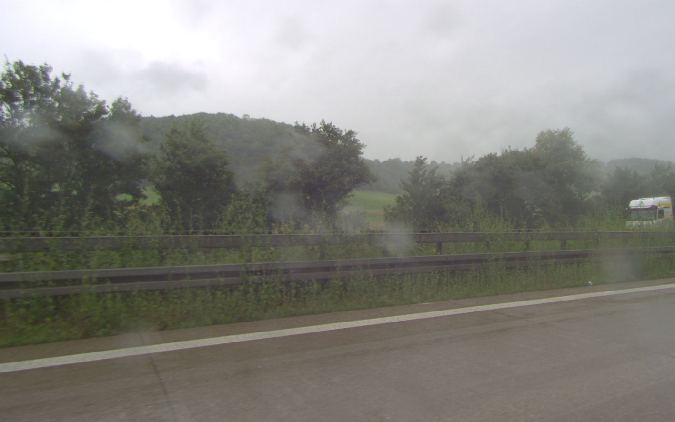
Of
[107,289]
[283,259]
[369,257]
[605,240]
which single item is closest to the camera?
[107,289]

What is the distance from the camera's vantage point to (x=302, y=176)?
32.2 meters

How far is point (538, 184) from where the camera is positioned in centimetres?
4513

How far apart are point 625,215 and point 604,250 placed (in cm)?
381

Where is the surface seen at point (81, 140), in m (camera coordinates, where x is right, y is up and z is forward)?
(-13.87, 3.67, 25.79)

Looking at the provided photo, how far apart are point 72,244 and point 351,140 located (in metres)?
28.2

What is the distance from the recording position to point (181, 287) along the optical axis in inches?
259

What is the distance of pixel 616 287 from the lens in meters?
9.52

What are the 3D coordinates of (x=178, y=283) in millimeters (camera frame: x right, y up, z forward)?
(-2230, -974, 6649)

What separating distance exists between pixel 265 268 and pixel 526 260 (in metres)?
5.99

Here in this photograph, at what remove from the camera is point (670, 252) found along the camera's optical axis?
1248cm

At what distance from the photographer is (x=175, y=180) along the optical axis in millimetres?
28731

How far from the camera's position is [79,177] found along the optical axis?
2853 cm

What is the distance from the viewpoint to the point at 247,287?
6.86 m

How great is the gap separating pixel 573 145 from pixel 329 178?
33.6 metres

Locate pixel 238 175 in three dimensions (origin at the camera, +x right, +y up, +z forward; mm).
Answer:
(-6794, 2318, 32578)

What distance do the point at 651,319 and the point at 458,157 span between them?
39045mm

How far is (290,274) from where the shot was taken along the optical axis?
7.43 metres

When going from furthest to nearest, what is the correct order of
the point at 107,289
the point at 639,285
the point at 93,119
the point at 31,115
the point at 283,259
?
the point at 93,119 > the point at 31,115 > the point at 639,285 > the point at 283,259 > the point at 107,289

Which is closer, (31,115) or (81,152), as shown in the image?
(31,115)

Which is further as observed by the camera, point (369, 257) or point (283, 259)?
point (369, 257)

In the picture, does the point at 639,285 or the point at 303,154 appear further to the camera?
the point at 303,154

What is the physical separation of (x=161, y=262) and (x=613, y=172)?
59198 millimetres
